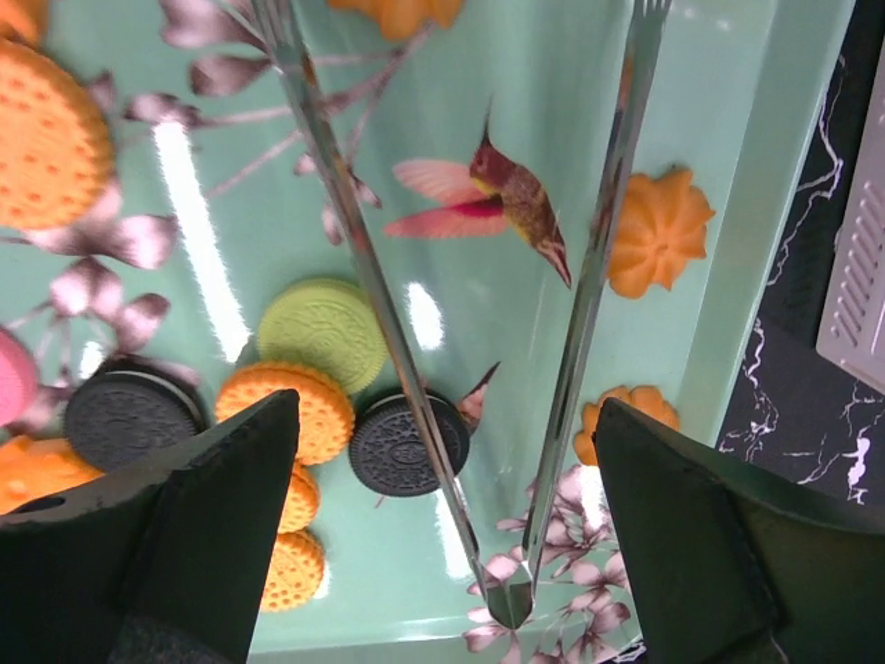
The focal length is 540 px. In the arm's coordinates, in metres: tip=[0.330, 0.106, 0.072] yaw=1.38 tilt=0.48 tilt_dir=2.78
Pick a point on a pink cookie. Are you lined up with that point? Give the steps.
Pink cookie: pixel (17, 363)
Spot straight below the gripper: (430, 337)
Error right in the picture ≈ -0.140 m
Error up in the picture ≈ -0.001 m
Picture right, in the arm's axes = (cos(yaw), sin(yaw)) = (cos(1.38), sin(1.38)) = (0.190, 0.982)
Picture up, in the arm's axes = (-sin(yaw), cos(yaw)) = (-0.982, 0.190)
Move = error right * picture right + error up * picture up = -0.140 * (0.190, 0.982) + (-0.001) * (-0.982, 0.190) = (-0.026, -0.138) m
Goal = tip + move = (0.330, 0.106) + (-0.026, -0.138) = (0.304, -0.032) m
Length of the move = sqrt((-0.026)^2 + (-0.138)^2) = 0.140 m
Lined up (within 0.02 m)? 0.140 >= 0.02, so no
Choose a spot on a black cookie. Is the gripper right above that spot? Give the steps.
Black cookie: pixel (130, 411)
Spot straight below the gripper: (430, 337)
Error right in the picture ≈ -0.103 m
Error up in the picture ≈ -0.018 m
Picture right, in the arm's axes = (cos(yaw), sin(yaw)) = (cos(1.38), sin(1.38)) = (0.190, 0.982)
Picture up, in the arm's axes = (-sin(yaw), cos(yaw)) = (-0.982, 0.190)
Move = error right * picture right + error up * picture up = -0.103 * (0.190, 0.982) + (-0.018) * (-0.982, 0.190) = (-0.002, -0.105) m
Goal = tip + move = (0.330, 0.106) + (-0.002, -0.105) = (0.328, 0.001) m
Length of the move = sqrt((-0.002)^2 + (-0.105)^2) = 0.105 m
Lined up (within 0.02 m)? 0.105 >= 0.02, so no
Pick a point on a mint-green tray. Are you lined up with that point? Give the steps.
Mint-green tray: pixel (210, 151)
Spot straight below the gripper: (430, 337)
Error right in the picture ≈ -0.064 m
Error up in the picture ≈ 0.065 m
Picture right, in the arm's axes = (cos(yaw), sin(yaw)) = (cos(1.38), sin(1.38)) = (0.190, 0.982)
Picture up, in the arm's axes = (-sin(yaw), cos(yaw)) = (-0.982, 0.190)
Move = error right * picture right + error up * picture up = -0.064 * (0.190, 0.982) + 0.065 * (-0.982, 0.190) = (-0.076, -0.050) m
Goal = tip + move = (0.330, 0.106) + (-0.076, -0.050) = (0.254, 0.056) m
Length of the move = sqrt((-0.076)^2 + (-0.050)^2) = 0.091 m
Lined up (within 0.02 m)? 0.091 >= 0.02, so no
